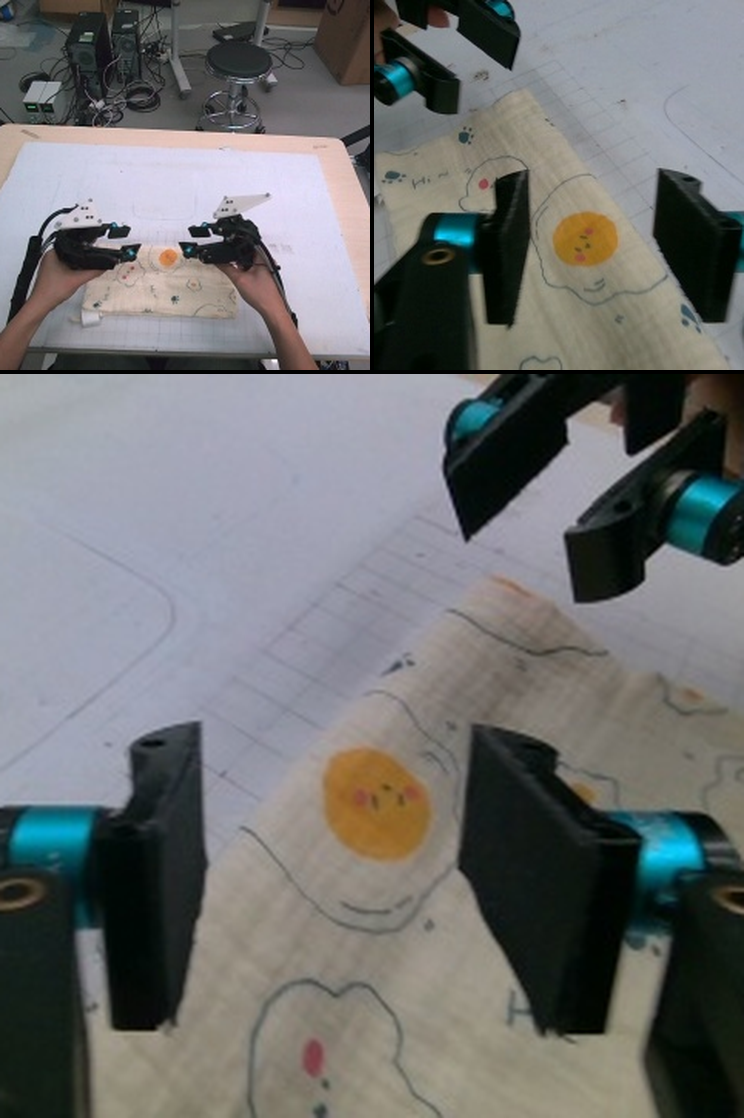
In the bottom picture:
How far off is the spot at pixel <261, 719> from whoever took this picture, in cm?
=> about 23.9 centimeters
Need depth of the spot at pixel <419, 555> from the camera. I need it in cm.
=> about 32.9 centimeters
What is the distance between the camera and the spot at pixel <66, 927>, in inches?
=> about 2.4 inches
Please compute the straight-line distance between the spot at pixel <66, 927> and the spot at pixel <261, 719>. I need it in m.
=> about 0.181 meters
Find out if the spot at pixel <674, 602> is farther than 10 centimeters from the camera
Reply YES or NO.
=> YES
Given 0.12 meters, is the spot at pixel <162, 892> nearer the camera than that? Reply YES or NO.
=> YES
